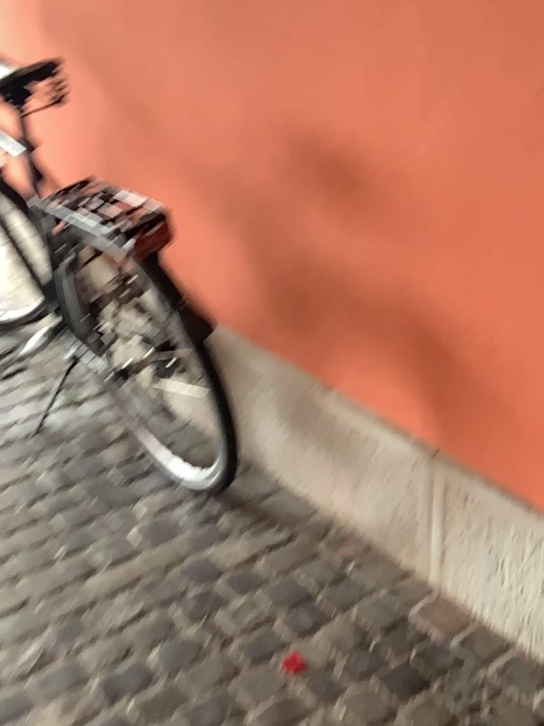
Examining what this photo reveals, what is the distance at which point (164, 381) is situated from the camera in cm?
238

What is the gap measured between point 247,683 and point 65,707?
1.13ft

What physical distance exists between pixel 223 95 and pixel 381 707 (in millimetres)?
1300

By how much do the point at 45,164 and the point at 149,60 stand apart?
1.94ft

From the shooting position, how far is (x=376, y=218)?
199 cm

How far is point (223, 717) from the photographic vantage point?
6.34ft

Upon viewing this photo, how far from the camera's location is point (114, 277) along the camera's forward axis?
248 centimetres

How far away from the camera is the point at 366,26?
6.09 ft

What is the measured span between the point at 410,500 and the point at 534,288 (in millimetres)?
612

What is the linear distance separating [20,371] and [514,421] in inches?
72.0

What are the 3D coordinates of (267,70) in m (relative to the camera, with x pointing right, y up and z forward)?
(-0.01, 0.59, 2.12)

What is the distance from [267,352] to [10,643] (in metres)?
0.84

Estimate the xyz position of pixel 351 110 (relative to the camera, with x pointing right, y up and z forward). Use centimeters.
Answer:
(15, 47, 196)

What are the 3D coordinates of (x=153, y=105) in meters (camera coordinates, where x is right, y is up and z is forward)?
(-0.28, 0.61, 2.52)

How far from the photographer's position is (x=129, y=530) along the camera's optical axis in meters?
2.48

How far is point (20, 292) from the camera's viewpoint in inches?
134

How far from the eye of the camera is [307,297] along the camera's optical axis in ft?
7.42

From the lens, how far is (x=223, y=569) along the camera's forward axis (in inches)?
92.0
